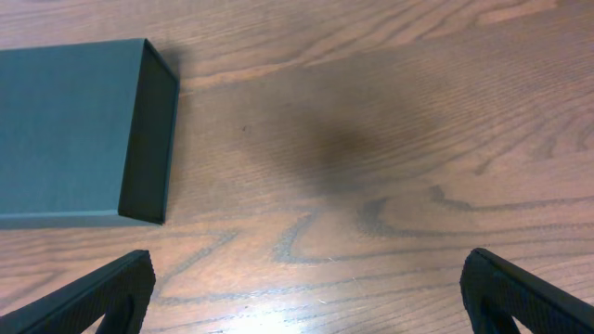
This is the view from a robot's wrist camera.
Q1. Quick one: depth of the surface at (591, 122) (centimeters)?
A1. About 31.9 centimeters from the camera.

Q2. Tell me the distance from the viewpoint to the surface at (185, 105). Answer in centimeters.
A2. Around 37.2 centimeters.

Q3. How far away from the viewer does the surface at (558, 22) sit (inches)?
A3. Close to 14.2 inches.

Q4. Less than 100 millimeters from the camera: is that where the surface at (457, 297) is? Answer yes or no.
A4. no

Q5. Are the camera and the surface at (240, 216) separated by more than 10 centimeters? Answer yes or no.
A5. yes

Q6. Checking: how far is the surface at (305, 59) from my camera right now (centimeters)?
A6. The camera is 37.7 centimeters from the surface at (305, 59).

